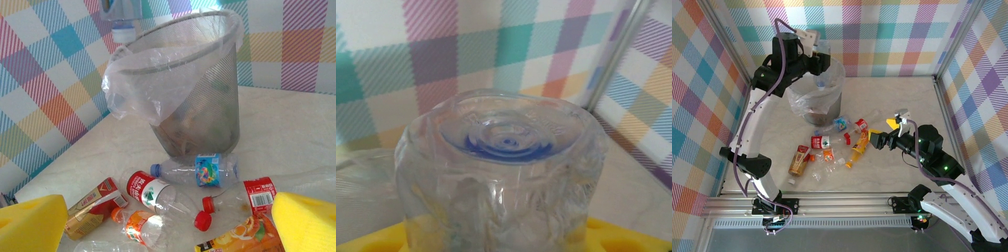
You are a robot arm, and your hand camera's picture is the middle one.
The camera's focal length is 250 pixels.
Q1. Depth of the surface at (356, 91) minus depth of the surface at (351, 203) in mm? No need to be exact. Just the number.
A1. 90

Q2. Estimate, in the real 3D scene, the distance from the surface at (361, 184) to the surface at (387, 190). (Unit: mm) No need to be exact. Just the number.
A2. 35

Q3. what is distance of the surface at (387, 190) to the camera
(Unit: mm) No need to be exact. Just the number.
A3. 332

